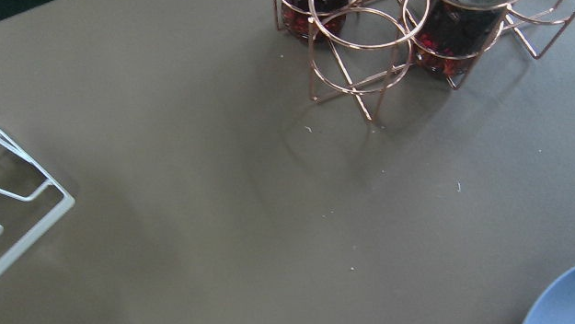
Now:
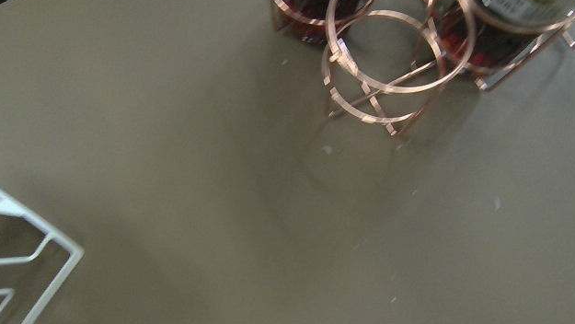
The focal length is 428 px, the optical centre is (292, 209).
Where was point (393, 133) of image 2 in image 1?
[368, 118]
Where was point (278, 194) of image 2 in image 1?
[259, 164]
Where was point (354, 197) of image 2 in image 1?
[329, 171]
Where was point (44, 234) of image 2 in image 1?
[43, 180]
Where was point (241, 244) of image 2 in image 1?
[220, 205]
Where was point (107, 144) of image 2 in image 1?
[112, 112]
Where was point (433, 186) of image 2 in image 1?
[403, 167]
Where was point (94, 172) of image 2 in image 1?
[97, 134]
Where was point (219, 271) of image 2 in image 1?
[196, 228]
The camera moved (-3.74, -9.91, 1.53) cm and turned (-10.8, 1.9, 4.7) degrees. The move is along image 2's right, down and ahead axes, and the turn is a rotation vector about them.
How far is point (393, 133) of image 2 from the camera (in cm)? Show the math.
Match in image 1: (368, 118)
Lens distortion: small
With the camera's turn undone = (368, 118) rotated by (10.8, -1.9, -4.7) degrees = (346, 24)
Shift in y = 24 - 133 = -109 px
Pixels from centre = 24 - 209 = -185 px
Depth = (focal length * move down - pixels from centre * move ahead) / shift = (428 * (-9.91) - (-185) * 1.53) / (-109) = (-4241.48 - (-283.05)) / (-109) = -3958.43 / (-109) = 36.3 cm
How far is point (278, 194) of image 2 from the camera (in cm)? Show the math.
Match in image 1: (259, 164)
Lens distortion: small
With the camera's turn undone = (259, 164) rotated by (10.8, -1.9, -4.7) degrees = (236, 83)
Shift in y = 83 - 194 = -111 px
Pixels from centre = 83 - 209 = -126 px
Depth = (focal length * move down - pixels from centre * move ahead) / shift = (428 * (-9.91) - (-126) * 1.53) / (-111) = (-4241.48 - (-192.78)) / (-111) = -4048.7 / (-111) = 36.5 cm
